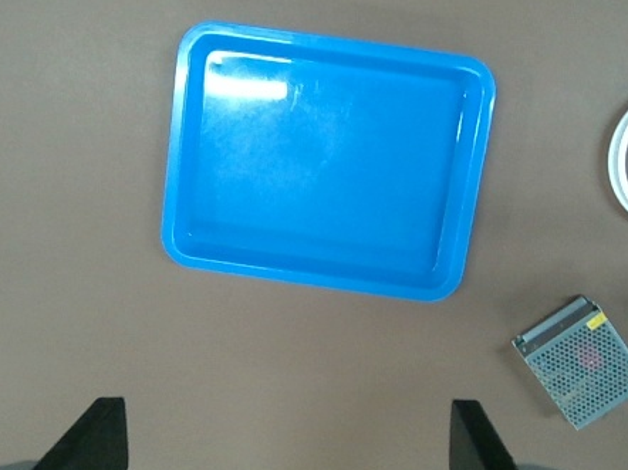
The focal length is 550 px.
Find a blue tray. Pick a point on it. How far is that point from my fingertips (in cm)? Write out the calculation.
Where the fingertips would meet: at (288, 430), depth ≈ 16.4 cm
Blue tray: at (326, 158), depth ≈ 61.5 cm
Forward = object depth - fingertip depth = 61.5 - 16.4 = 45.1 cm
Right of the fingertips ≈ 1.4 cm
Down from the fingertips ≈ -13.3 cm
Straight-line distance = √(forward² + right² + down²) = √(45.1² + 1.4² + (-13.3)²) = 47.0 cm
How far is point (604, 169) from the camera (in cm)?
61.2
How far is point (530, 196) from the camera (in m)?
0.618
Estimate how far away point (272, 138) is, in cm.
61.3
